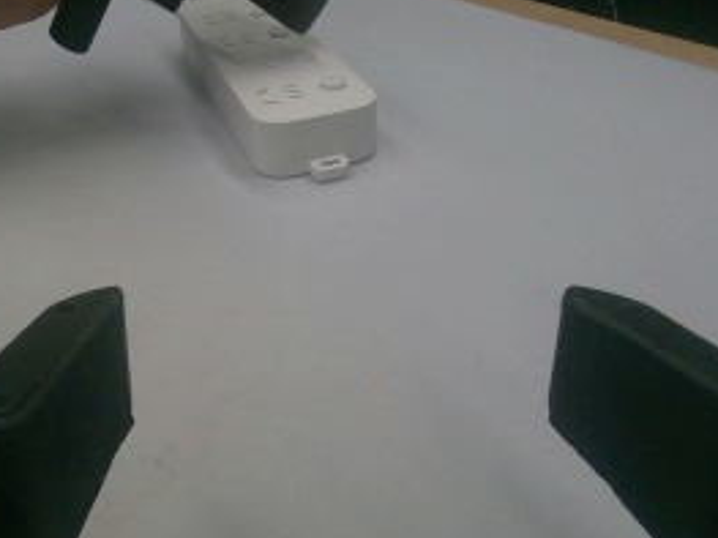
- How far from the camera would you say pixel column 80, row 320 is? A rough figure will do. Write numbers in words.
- Eight centimetres.
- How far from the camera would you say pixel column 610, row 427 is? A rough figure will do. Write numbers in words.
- Nine centimetres.
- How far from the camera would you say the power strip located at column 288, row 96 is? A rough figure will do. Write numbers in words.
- Thirty centimetres.
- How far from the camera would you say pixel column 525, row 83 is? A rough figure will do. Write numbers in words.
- Forty centimetres.
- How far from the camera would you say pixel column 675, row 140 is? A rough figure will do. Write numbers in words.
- Thirty-five centimetres.
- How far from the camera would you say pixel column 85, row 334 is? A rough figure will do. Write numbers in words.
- Eight centimetres.
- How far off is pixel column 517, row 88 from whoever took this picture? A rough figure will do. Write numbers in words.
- Thirty-nine centimetres.
